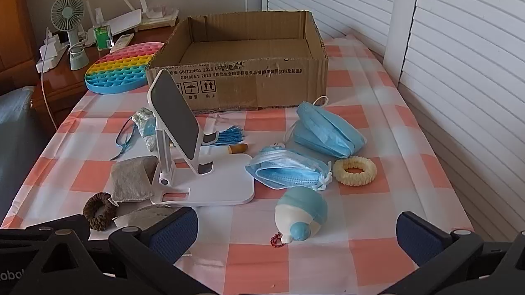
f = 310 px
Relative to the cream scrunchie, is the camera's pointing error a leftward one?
Yes

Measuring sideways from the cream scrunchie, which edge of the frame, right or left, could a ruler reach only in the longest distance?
Left

